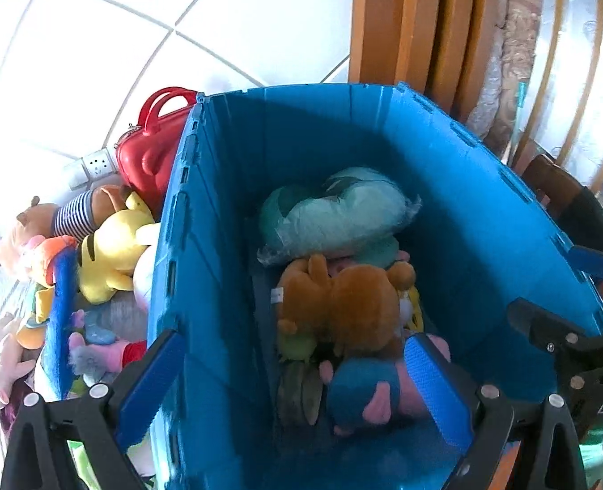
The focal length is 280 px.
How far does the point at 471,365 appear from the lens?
0.35 meters

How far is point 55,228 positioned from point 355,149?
744 mm

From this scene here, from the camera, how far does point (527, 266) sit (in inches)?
10.08

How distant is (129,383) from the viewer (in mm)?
68

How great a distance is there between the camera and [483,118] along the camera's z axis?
782 mm

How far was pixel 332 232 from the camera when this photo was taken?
0.40 metres

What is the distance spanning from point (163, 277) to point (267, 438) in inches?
11.12

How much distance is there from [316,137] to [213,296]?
409mm

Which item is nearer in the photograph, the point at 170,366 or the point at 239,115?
the point at 170,366

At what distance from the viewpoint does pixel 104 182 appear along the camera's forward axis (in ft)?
2.07

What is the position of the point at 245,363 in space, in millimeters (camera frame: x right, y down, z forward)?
(-66, 141, 301)

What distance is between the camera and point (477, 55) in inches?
22.85

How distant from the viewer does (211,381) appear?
0.586 feet

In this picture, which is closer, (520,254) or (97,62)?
(520,254)

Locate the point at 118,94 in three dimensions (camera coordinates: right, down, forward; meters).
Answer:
(-0.450, -0.382, 0.496)

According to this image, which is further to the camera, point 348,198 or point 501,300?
point 348,198

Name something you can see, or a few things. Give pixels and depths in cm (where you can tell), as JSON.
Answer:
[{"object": "bin", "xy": [212, 266], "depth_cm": 26.2}, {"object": "blue container", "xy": [221, 239]}, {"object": "scattered plush toys", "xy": [113, 248], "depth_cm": 42.2}]

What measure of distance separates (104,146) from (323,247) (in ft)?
2.13
